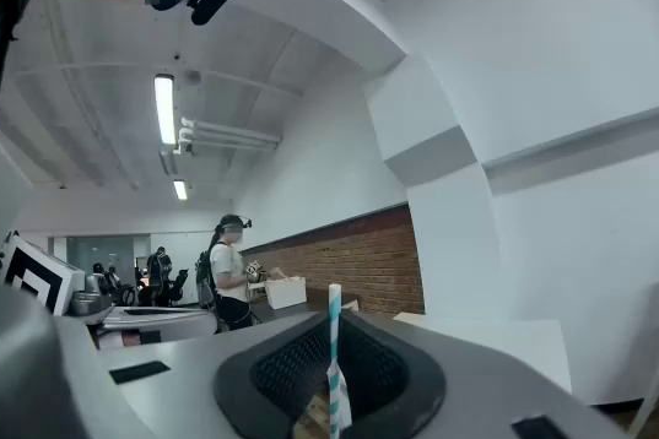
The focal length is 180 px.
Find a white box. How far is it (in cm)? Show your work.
Pixel: (284, 293)
Edges: (267, 295), (305, 289)
Apparent span = sqrt((305 - 267)**2 + (295 - 289)**2) = 38 px
Real span ~ 32.4 cm
Distance = focal length * real span / apparent span = 180 * 32.4 / 38 = 153.5 cm
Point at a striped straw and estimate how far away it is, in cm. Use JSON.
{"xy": [333, 341], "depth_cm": 9.9}
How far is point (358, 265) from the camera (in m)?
1.537
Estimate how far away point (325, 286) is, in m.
1.886
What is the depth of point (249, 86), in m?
1.977
